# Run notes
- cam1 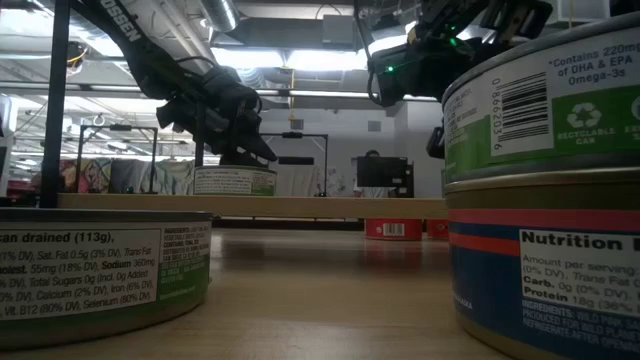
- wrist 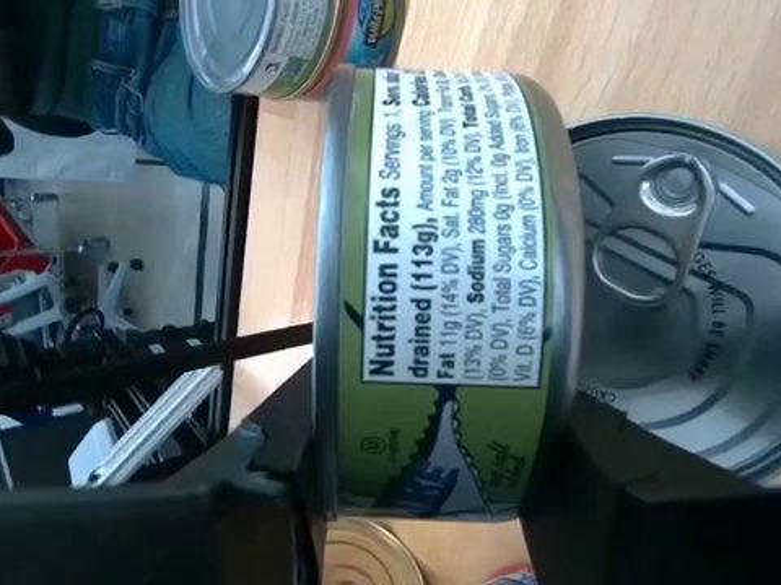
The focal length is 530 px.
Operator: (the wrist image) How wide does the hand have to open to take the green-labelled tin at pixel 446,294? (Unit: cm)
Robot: 3.7 cm
